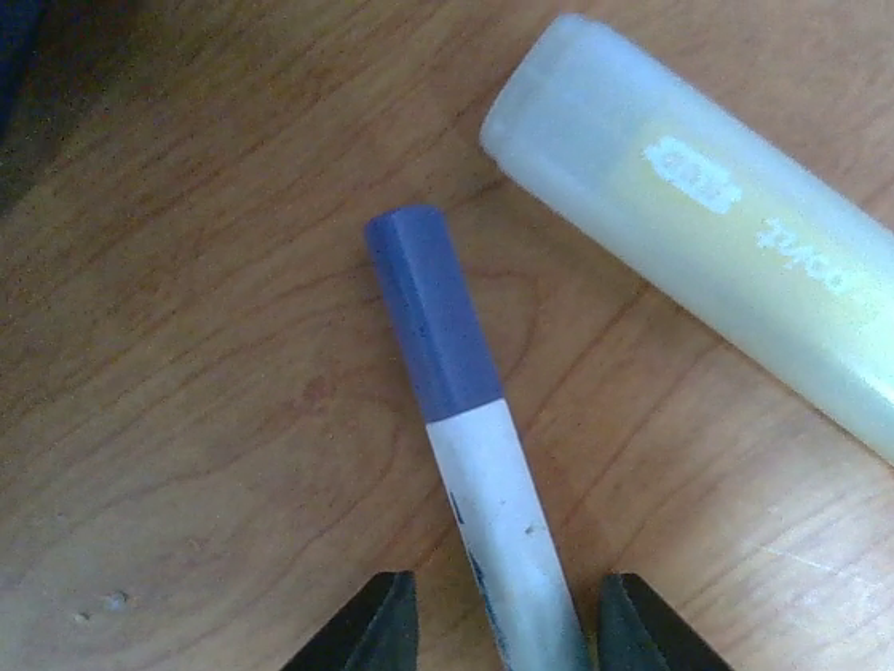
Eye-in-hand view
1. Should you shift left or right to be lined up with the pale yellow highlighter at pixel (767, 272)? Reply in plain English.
With respect to the fingers, the pale yellow highlighter at pixel (767, 272) is located on the right.
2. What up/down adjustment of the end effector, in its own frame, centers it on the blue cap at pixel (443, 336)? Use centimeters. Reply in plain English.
The TCP, moving up or down in the end effector's frame to center on the blue cap at pixel (443, 336), needs to go 4.1 centimetres up.
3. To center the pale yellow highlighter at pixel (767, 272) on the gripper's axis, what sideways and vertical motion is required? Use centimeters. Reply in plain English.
To center the pale yellow highlighter at pixel (767, 272) on the tool axis, the gripper moves 3.3 centimetres right and 5.1 centimetres up.
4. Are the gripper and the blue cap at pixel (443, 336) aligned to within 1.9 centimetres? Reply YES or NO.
NO
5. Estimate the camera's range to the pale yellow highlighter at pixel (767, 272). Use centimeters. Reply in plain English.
The distance from the camera to the pale yellow highlighter at pixel (767, 272) is 8.0 centimetres.
